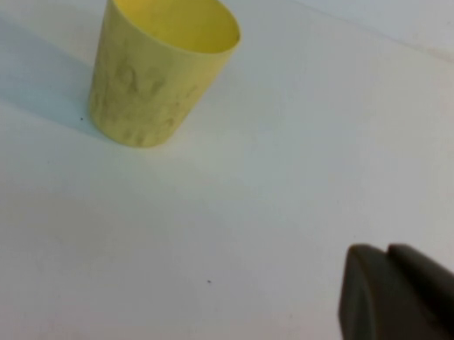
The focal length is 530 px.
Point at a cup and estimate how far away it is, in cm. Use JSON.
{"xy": [157, 60], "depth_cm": 27.2}
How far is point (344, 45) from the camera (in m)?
0.552
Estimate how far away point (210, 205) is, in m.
0.323
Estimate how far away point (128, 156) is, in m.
0.324
